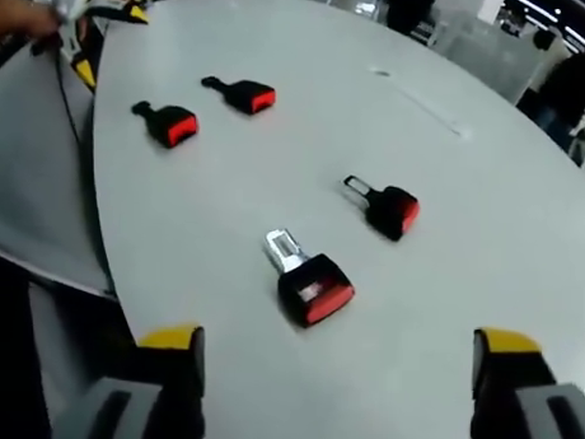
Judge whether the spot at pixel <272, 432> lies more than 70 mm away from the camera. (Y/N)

Y

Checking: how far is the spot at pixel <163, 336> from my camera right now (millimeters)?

About 97 mm

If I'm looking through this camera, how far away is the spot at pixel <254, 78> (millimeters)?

About 439 mm

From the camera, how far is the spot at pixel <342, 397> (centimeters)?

About 17.2 cm

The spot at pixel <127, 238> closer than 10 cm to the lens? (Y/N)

N

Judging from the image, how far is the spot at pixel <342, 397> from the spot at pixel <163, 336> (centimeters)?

About 14.7 cm

